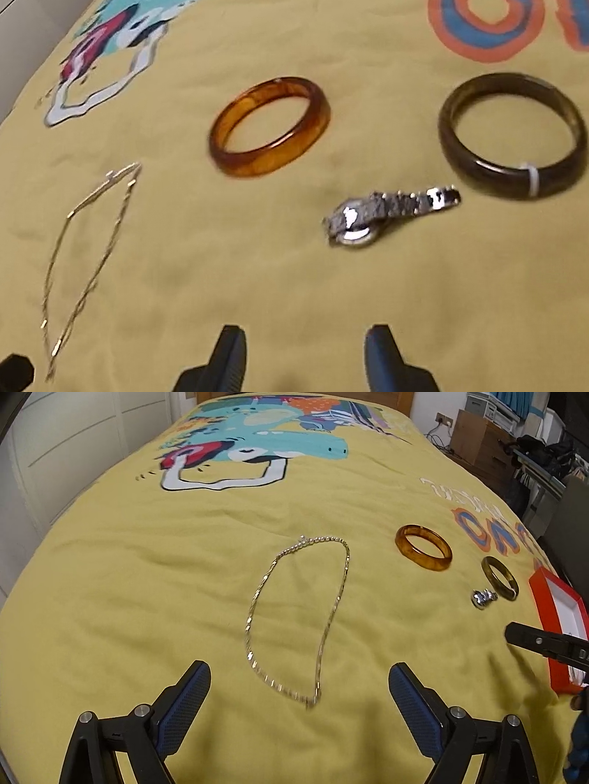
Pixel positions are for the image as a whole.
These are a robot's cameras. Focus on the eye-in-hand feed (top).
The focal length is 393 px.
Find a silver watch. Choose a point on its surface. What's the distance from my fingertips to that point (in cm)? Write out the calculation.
Where the fingertips would meet: pixel (308, 341), depth: about 12.9 cm
Silver watch: pixel (385, 212), depth: about 16.6 cm
Ahead = object depth - fingertip depth = 16.6 - 12.9 = 3.7 cm
Right of the fingertips: about 3.3 cm
Down from the fingertips: about -4.5 cm
Total distance = sqrt(ahead^2 + right^2 + down^2) = sqrt(3.7^2 + 3.3^2 + (-4.5)^2) = 6.7 cm
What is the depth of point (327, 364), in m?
0.147
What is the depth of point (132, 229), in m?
0.240
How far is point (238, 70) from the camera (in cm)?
27.3
